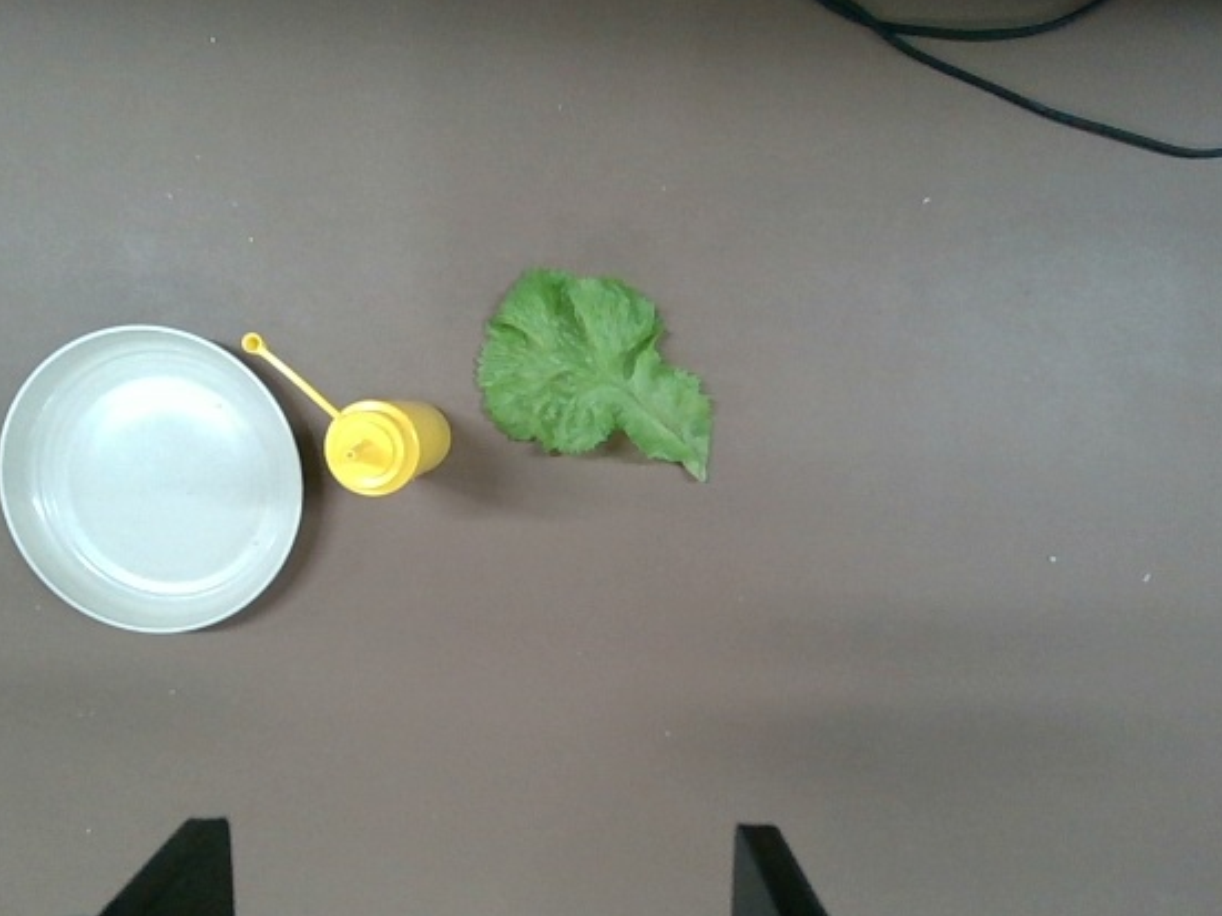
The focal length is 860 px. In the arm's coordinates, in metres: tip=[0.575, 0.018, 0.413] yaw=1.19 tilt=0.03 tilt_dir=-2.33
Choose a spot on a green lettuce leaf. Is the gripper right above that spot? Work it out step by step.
Green lettuce leaf: at (573, 371)
Where the gripper would land: (541, 555)
Error right in the picture ≈ 0.023 m
Error up in the picture ≈ 0.120 m
Picture right, in the arm's axes = (cos(yaw), sin(yaw)) = (cos(1.19), sin(1.19)) = (0.372, 0.928)
Picture up, in the arm's axes = (-sin(yaw), cos(yaw)) = (-0.928, 0.372)
Move = error right × picture right + error up × picture up = 0.023 × (0.372, 0.928) + 0.120 × (-0.928, 0.372) = (-0.103, 0.066) m
Target = tip + move = (0.575, 0.018) + (-0.103, 0.066) = (0.472, 0.084) m
Distance to move = √((-0.103)² + 0.066²) = 0.122 m
Lined up (within 0.02 m)? 0.122 ≥ 0.02, so no
